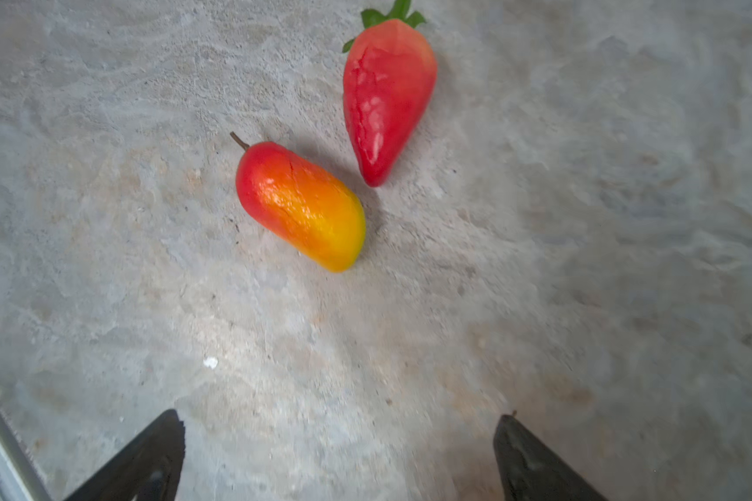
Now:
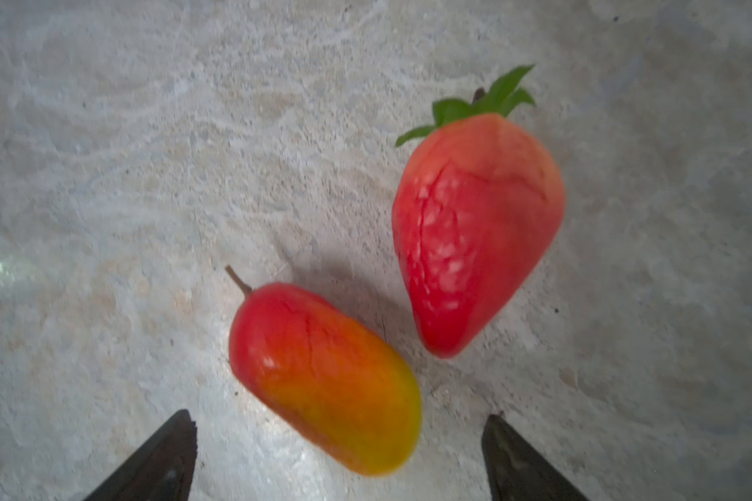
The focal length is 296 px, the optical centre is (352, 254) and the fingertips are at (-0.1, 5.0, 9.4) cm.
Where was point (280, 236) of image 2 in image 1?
[265, 127]
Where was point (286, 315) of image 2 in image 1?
[276, 157]
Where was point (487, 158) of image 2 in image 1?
[391, 42]
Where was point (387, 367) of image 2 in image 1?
[343, 193]
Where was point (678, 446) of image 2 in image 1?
[531, 254]
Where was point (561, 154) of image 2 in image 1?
[454, 68]
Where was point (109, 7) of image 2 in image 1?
out of view
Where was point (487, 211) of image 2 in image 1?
[393, 72]
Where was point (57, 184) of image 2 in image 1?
[88, 93]
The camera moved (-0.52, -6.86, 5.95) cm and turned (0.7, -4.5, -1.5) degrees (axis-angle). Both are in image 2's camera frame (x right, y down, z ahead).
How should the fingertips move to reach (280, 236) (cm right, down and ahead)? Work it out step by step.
Match in image 1: (265, 127)
Lens distortion: small, but non-square pixels can throw off triangulation
Depth by eye ≈ 14.0 cm
Right of the camera = (x - centre x) * depth / focal length = (280 - 352) * 14.0 / 296 = -3.4 cm
Down from the camera = (y - centre y) * depth / focal length = (236 - 254) * 14.0 / 296 = -0.9 cm
From the fingertips = (right, down, depth) - fingertips = (-3.4, -0.9, 14.0) - (-0.1, 5.0, 9.4) = (-3.3, -5.9, 4.6) cm
Between the fingers? no
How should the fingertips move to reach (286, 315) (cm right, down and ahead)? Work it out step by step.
Match in image 1: (276, 157)
Lens distortion: small, but non-square pixels can throw off triangulation
Depth by eye ≈ 10.9 cm
Right of the camera = (x - centre x) * depth / focal length = (286 - 352) * 10.9 / 296 = -2.4 cm
Down from the camera = (y - centre y) * depth / focal length = (315 - 254) * 10.9 / 296 = 2.2 cm
From the fingertips = (right, down, depth) - fingertips = (-2.4, 2.2, 10.9) - (-0.1, 5.0, 9.4) = (-2.3, -2.8, 1.5) cm
Between the fingers? no
